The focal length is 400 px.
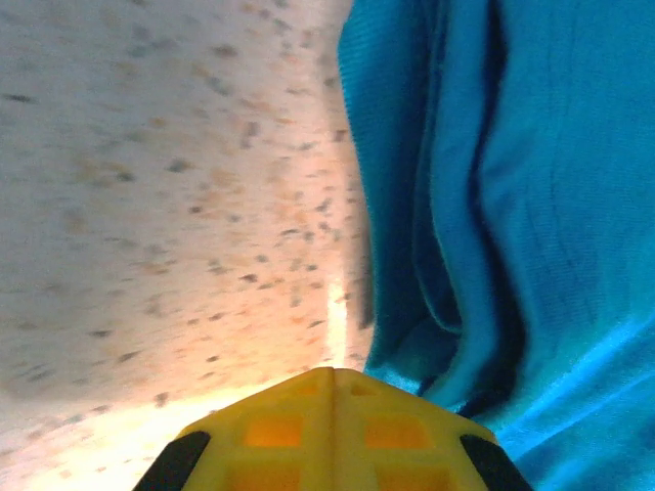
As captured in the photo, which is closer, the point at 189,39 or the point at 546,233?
the point at 189,39

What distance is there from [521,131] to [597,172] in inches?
0.94

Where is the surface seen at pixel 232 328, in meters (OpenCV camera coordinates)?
(-0.021, 0.018, 0.087)

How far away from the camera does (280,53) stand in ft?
0.22

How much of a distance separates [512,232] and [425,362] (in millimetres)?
35

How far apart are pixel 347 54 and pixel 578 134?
5.3 centimetres

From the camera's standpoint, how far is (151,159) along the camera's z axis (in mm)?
68

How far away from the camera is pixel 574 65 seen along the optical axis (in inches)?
3.10

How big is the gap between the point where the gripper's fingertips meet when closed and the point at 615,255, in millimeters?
75

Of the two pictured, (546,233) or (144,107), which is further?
(546,233)

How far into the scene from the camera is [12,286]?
7.0 cm

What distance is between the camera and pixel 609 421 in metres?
0.13

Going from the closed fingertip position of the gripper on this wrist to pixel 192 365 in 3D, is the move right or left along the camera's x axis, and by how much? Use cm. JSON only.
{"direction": "left", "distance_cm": 3.1}

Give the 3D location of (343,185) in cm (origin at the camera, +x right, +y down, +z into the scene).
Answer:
(0.3, -1.2, 8.1)

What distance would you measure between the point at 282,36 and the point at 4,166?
0.05 metres

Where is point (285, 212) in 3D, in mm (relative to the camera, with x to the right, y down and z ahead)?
(-8, -7, 80)

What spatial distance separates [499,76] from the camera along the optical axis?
7.6 cm

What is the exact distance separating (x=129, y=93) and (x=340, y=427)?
6.4 centimetres

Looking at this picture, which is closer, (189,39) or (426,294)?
(189,39)

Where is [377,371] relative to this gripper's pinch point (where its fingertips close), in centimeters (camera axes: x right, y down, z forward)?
(1.1, -0.3, 0.4)

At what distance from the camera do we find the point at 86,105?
6.2 centimetres

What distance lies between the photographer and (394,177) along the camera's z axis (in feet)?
0.26

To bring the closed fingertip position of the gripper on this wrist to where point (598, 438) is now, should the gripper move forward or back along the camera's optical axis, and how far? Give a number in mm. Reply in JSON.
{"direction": "forward", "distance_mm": 43}

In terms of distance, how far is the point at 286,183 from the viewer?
0.08m

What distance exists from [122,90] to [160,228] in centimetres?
2.4
